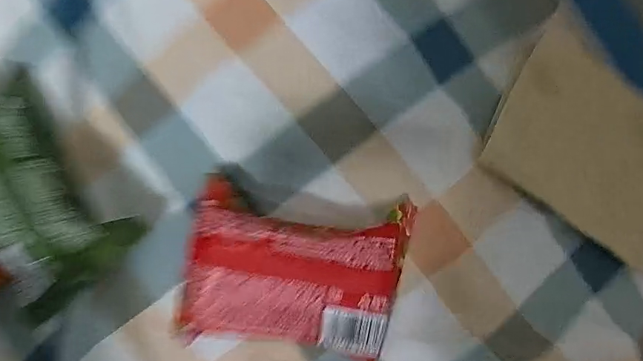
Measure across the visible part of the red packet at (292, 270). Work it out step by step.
Real size ~ 9.5 cm
Opposite edges: (189, 255), (396, 287)
Size in the image = sqrt((396 - 189)**2 + (287 - 255)**2) = 209 px
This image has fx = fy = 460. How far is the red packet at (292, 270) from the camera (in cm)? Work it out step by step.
Depth = focal length * real size / size in the image = 460 * 9.5 / 209 = 20.9 cm
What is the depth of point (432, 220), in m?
0.210
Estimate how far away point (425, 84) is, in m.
0.206
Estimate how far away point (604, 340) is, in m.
0.192
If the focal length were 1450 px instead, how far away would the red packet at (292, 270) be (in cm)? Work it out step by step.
Depth = focal length * real size / size in the image = 1450 * 9.5 / 209 = 65.9 cm
